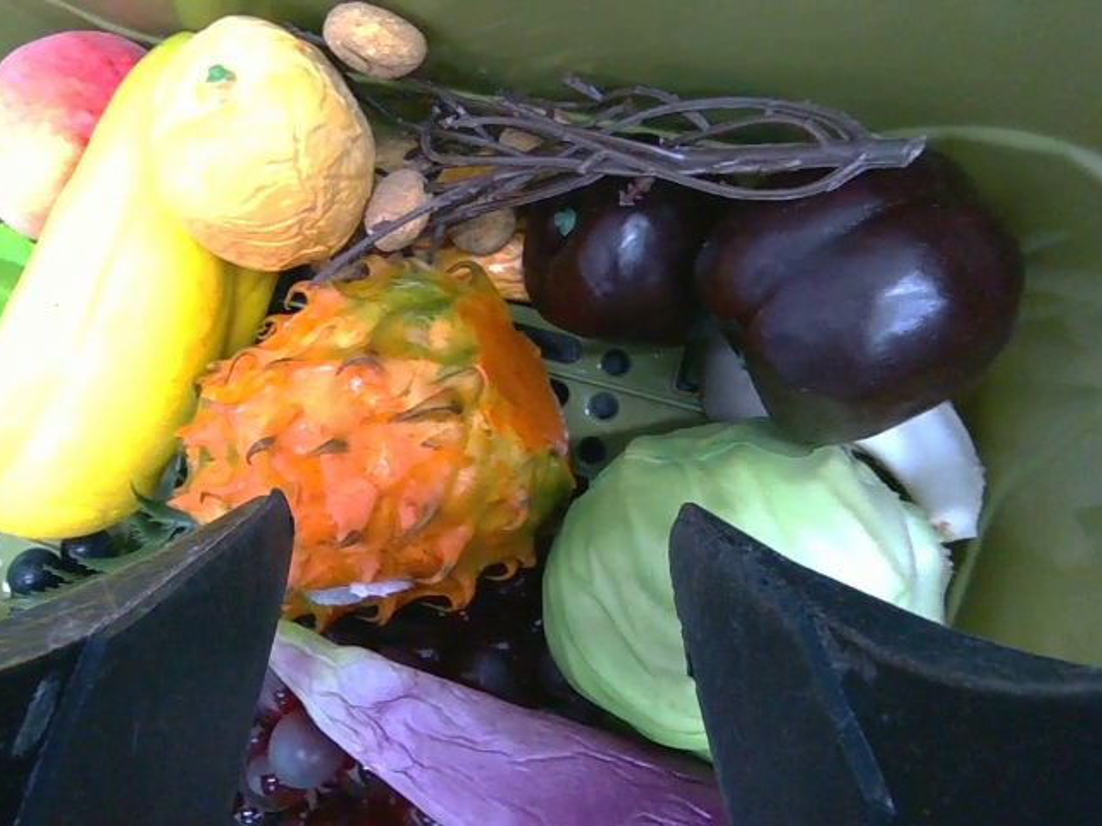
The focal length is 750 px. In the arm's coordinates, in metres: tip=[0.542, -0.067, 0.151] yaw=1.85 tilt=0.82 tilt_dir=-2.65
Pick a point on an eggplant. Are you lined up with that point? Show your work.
Eggplant: pixel (861, 279)
Where the gripper would land if it went straight down: (506, 489)
Gap right in the picture ≈ 0.074 m
Gap up in the picture ≈ 0.046 m
Picture right, in the arm's axes = (cos(yaw), sin(yaw)) = (cos(1.85), sin(1.85)) = (-0.276, 0.961)
Picture up, in the arm's axes = (-sin(yaw), cos(yaw)) = (-0.961, -0.276)
Move = gap right × picture right + gap up × picture up = 0.074 × (-0.276, 0.961) + 0.046 × (-0.961, -0.276) = (-0.065, 0.058) m
Target = tip + move = (0.542, -0.067) + (-0.065, 0.058) = (0.477, -0.009) m
Distance to move = √((-0.065)² + 0.058²) = 0.087 m
Lined up (within 0.02 m)? 0.087 ≥ 0.02, so no
